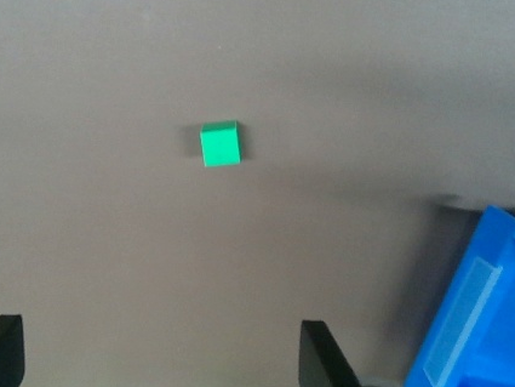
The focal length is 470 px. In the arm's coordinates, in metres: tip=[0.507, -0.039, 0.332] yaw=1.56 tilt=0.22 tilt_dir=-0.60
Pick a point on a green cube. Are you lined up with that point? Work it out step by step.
Green cube: at (221, 148)
Where the gripper would land: (219, 151)
Offset right in the image ≈ 0.002 m
Offset up in the image ≈ 0.003 m
Image right, in the arm's axes = (cos(yaw), sin(yaw)) = (cos(1.56), sin(1.56)) = (0.011, 1.000)
Image up, in the arm's axes = (-sin(yaw), cos(yaw)) = (-1.000, 0.011)
Move = offset right × image right + offset up × image up = 0.002 × (0.011, 1.000) + 0.003 × (-1.000, 0.011) = (-0.003, 0.002) m
New position = tip + move = (0.507, -0.039) + (-0.003, 0.002) = (0.504, -0.037) m
Length of the move = √((-0.003)² + 0.002²) = 0.004 m
Lined up (within 0.02 m)? 0.004 < 0.02, so yes
